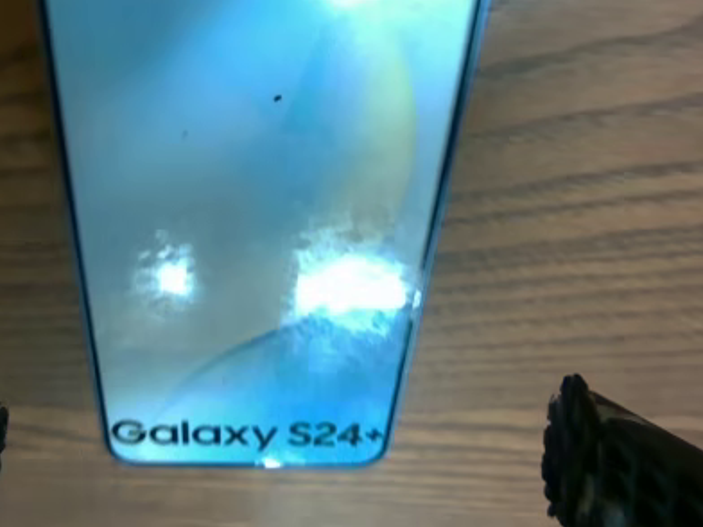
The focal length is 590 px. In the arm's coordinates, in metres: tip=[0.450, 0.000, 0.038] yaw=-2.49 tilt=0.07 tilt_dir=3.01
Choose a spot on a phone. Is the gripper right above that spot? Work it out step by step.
Phone: at (266, 9)
Going straight down, the gripper lands at: (269, 290)
Gap right in the image ≈ -0.001 m
Gap up in the image ≈ 0.058 m
Image right, in the arm's axes = (cos(yaw), sin(yaw)) = (cos(-2.49), sin(-2.49)) = (-0.795, -0.606)
Image up, in the arm's axes = (-sin(yaw), cos(yaw)) = (0.606, -0.795)
Move = gap right × image right + gap up × image up = -0.001 × (-0.795, -0.606) + 0.058 × (0.606, -0.795) = (0.036, -0.046) m
Target = tip + move = (0.450, 0.000) + (0.036, -0.046) = (0.486, -0.046) m
Length of the move = √(0.036² + (-0.046)²) = 0.058 m
Lined up (within 0.02 m)? 0.058 ≥ 0.02, so no
